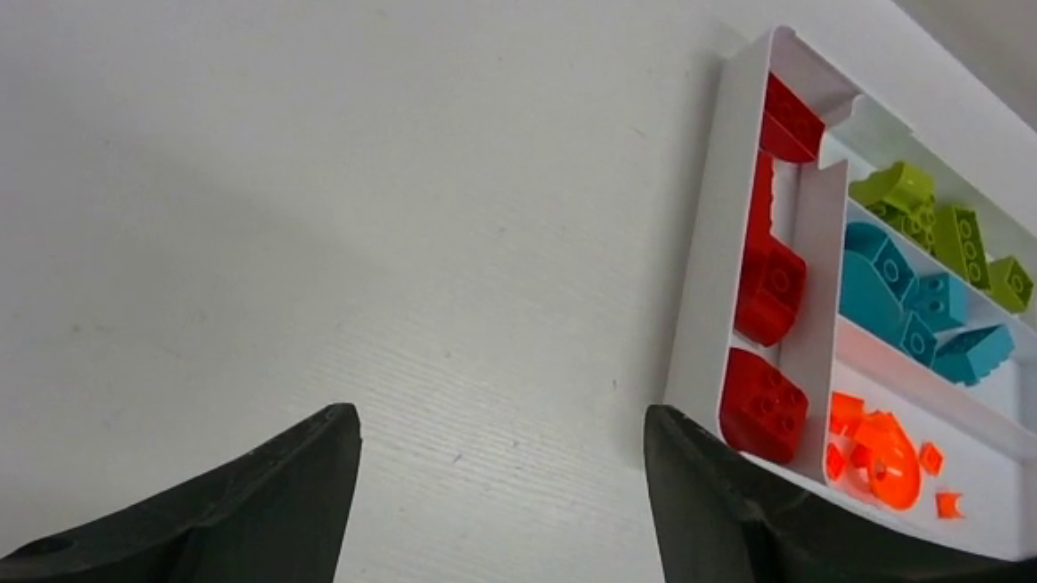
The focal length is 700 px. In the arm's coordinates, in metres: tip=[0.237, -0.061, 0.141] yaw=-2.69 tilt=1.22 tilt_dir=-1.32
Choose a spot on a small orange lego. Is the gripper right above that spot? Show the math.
Small orange lego: pixel (932, 459)
Spot straight below the gripper: (347, 475)
Error right in the picture ≈ 0.375 m
Error up in the picture ≈ 0.025 m
Picture right, in the arm's axes = (cos(yaw), sin(yaw)) = (cos(-2.69), sin(-2.69)) = (-0.900, -0.436)
Picture up, in the arm's axes = (-sin(yaw), cos(yaw)) = (0.436, -0.900)
Move = error right × picture right + error up × picture up = 0.375 × (-0.900, -0.436) + 0.025 × (0.436, -0.900) = (-0.327, -0.186) m
Goal = tip + move = (0.237, -0.061) + (-0.327, -0.186) = (-0.090, -0.247) m
Distance to move = √((-0.327)² + (-0.186)²) = 0.376 m
Lined up (within 0.02 m)? 0.376 ≥ 0.02, so no
